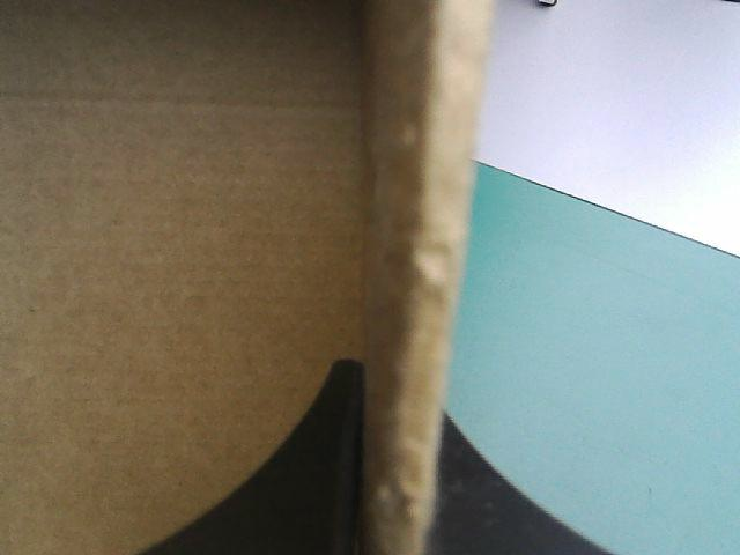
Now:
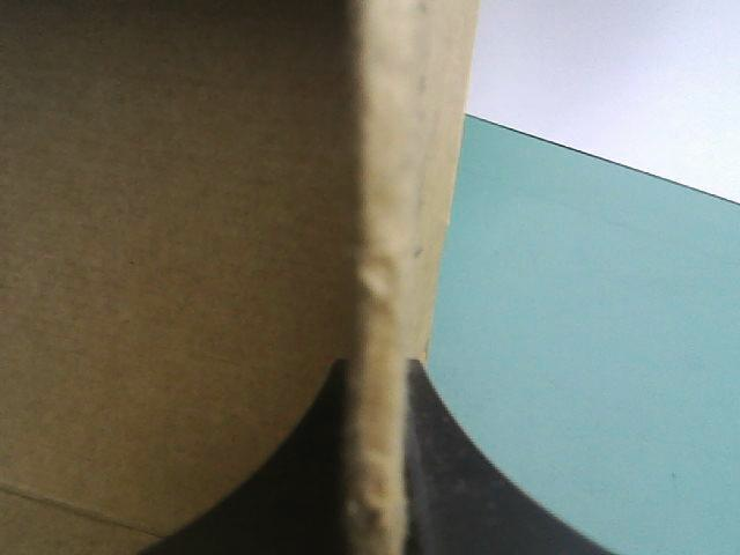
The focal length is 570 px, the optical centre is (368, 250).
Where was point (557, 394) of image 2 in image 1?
[549, 410]
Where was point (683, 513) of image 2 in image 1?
[657, 520]
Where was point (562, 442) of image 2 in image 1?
[550, 451]
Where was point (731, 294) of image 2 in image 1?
[717, 329]
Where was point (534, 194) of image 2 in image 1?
[541, 238]
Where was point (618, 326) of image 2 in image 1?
[608, 354]
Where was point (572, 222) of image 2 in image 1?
[574, 262]
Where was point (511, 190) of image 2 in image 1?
[521, 234]
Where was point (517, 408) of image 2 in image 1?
[512, 420]
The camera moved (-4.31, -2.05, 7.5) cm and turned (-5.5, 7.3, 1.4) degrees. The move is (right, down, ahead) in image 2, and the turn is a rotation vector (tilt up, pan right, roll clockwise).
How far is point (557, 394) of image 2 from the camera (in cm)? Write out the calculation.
Match in image 1: (549, 410)
Lens distortion: small
Corrected for the turn = (549, 410) rotated by (5.5, -7.3, -1.4) degrees = (472, 345)
Disparity in x = 472 - 557 = -85 px
Pixels from centre = 472 - 368 = 104 px
Depth = (focal length × move right - pixels from centre × move ahead) / disparity = (570 × (-4.31) - 104 × 7.5) / (-85) = (-2456.7 - 780) / (-85) = -3236.7 / (-85) = 38.1 cm
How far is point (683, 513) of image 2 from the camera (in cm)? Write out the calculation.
Match in image 1: (657, 520)
Lens distortion: small
Corrected for the turn = (657, 520) rotated by (5.5, -7.3, -1.4) degrees = (567, 438)
Disparity in x = 567 - 683 = -116 px
Pixels from centre = 567 - 368 = 199 px
Depth = (focal length × move right - pixels from centre × move ahead) / disparity = (570 × (-4.31) - 199 × 7.5) / (-116) = (-2456.7 - 1492.5) / (-116) = -3949.2 / (-116) = 34.0 cm
